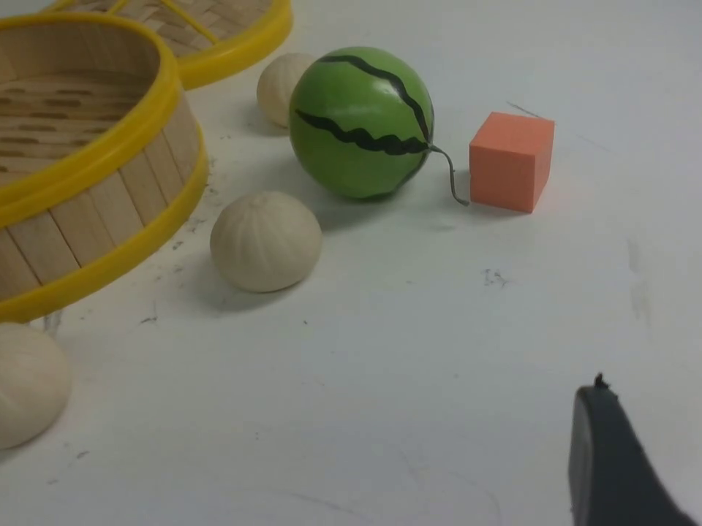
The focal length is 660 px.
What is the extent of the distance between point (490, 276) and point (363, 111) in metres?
0.097

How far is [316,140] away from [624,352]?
17.1 cm

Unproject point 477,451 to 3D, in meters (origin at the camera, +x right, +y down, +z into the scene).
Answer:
(0.046, 0.069, 0.238)

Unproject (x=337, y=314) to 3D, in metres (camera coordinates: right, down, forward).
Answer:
(-0.006, 0.023, 0.300)

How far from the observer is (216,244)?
30.7 centimetres

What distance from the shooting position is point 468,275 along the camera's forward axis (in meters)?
0.308

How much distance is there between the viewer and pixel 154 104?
0.338 m

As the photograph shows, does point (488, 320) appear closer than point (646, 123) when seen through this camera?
Yes

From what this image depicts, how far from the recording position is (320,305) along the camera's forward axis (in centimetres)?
30.7

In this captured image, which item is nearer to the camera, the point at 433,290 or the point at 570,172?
the point at 433,290

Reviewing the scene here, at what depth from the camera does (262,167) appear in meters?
0.401

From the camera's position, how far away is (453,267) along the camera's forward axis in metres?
0.314

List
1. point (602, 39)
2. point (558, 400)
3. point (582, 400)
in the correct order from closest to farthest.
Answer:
point (582, 400) → point (558, 400) → point (602, 39)

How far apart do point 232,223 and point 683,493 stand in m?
0.209

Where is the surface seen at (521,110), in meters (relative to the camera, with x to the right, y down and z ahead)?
(0.107, -0.096, 0.413)

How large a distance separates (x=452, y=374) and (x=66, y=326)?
18.0 centimetres

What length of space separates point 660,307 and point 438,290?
0.097m

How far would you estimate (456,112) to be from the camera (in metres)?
0.423

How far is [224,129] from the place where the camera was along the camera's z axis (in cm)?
43.9

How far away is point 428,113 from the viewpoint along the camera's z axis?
1.083 feet

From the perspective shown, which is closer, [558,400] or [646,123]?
[558,400]

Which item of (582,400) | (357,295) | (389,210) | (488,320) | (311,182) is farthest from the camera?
(311,182)

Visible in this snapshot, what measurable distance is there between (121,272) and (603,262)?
0.768 ft
